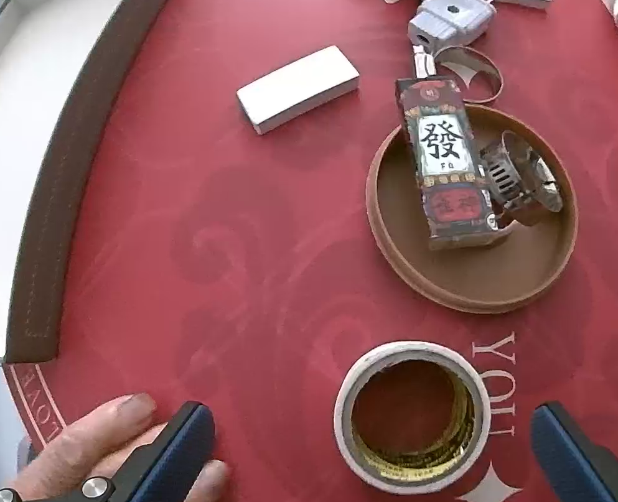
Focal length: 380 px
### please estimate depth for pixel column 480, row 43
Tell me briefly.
The depth is 17.3 centimetres.

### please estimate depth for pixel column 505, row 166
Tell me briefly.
The depth is 12.8 centimetres.

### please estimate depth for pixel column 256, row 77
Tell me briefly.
The depth is 18.2 centimetres.

